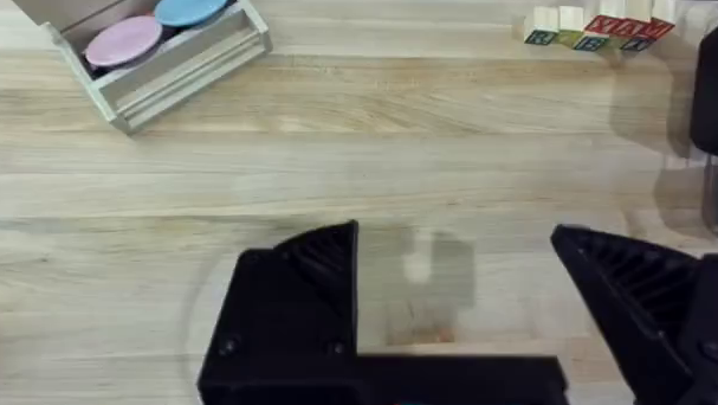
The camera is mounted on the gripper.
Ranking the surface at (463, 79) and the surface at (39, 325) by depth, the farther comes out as the surface at (463, 79).
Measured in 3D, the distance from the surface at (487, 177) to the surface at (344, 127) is 0.171 m.
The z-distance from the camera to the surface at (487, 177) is 0.486 m.
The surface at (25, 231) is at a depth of 0.435 m.
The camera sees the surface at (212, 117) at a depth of 0.475 m.
